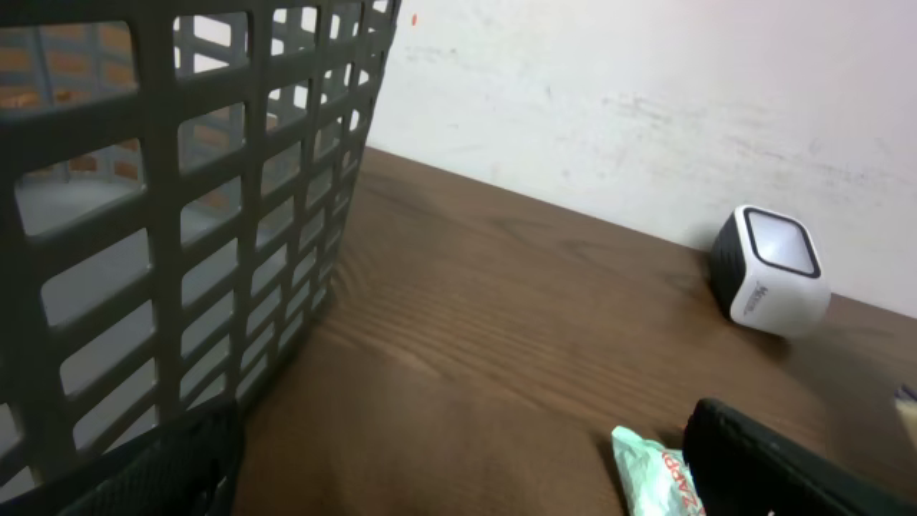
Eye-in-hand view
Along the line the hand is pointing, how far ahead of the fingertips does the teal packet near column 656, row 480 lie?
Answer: 10.9 centimetres forward.
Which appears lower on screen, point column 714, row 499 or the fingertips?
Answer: Point column 714, row 499.
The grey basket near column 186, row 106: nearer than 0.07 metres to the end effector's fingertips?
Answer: no
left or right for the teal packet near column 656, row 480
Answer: Right.
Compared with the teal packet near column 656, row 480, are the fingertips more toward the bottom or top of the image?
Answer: Top.
